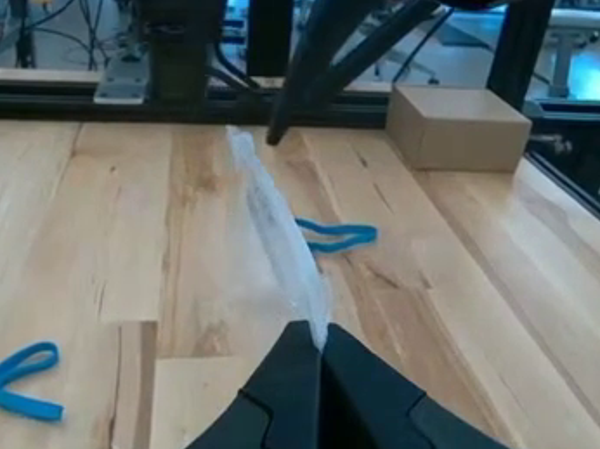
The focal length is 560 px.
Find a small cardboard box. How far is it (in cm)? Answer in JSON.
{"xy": [458, 130], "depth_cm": 52.0}
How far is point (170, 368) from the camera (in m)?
0.297
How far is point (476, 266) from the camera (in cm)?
40.1
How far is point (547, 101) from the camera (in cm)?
66.7
